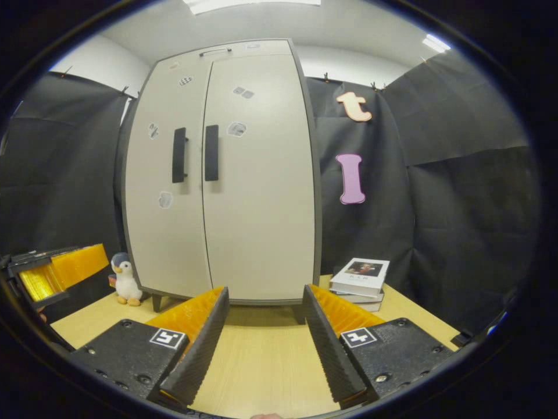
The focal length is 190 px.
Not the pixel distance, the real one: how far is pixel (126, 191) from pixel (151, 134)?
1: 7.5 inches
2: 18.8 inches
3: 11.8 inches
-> 1
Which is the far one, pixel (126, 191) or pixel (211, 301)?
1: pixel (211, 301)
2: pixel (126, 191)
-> 2
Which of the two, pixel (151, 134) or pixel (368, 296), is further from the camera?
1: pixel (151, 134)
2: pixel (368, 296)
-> 2
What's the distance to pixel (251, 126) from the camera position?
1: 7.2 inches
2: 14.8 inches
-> 2
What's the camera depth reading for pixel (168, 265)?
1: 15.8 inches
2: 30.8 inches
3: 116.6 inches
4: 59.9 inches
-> 1
